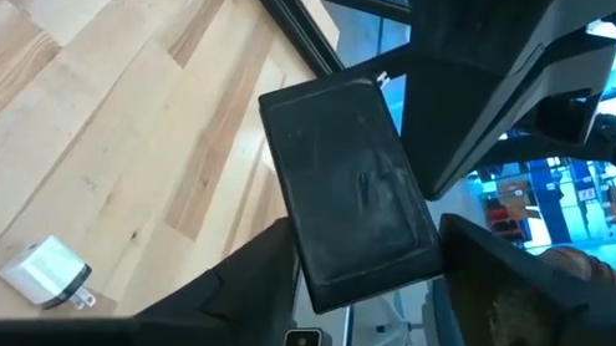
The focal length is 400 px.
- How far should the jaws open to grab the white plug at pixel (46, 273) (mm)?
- About 45 millimeters, judging by the image.
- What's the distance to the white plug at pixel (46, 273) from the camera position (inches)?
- 9.2 inches or so.
